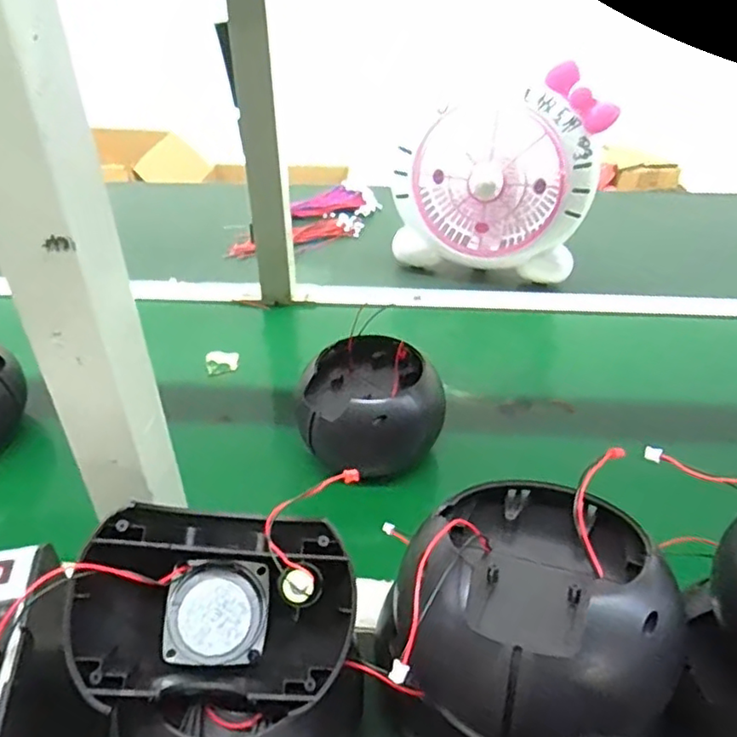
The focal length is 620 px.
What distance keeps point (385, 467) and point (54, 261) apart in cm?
33.5

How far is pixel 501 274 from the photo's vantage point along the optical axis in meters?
0.875

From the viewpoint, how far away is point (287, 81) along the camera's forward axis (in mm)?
746

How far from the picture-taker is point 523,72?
0.724 meters

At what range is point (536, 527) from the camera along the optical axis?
1.103ft

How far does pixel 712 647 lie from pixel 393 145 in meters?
0.655

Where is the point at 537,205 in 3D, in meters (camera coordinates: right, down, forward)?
(0.238, -0.230, 0.880)

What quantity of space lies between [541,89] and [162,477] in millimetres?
619

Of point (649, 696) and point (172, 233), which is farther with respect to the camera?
point (172, 233)

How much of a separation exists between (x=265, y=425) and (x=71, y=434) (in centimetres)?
28.9

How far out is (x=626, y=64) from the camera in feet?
6.442

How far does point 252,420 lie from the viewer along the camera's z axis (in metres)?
0.630

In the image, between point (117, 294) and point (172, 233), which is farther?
point (172, 233)

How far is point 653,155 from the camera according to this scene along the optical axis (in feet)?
6.553

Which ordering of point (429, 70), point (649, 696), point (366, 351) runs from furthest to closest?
point (429, 70) > point (366, 351) > point (649, 696)

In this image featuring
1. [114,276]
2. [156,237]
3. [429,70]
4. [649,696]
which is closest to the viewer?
[649,696]

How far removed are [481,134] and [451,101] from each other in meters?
0.053

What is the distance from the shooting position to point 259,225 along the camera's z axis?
75.8 centimetres

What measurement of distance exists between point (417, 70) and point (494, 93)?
0.315 feet

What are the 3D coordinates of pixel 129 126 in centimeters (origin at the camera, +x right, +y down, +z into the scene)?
(-87.6, -88.8, 229.2)

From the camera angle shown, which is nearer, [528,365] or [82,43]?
[528,365]

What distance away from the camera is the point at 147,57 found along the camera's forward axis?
211.4cm

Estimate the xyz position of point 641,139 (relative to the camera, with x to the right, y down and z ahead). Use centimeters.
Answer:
(88.2, -73.9, 202.0)
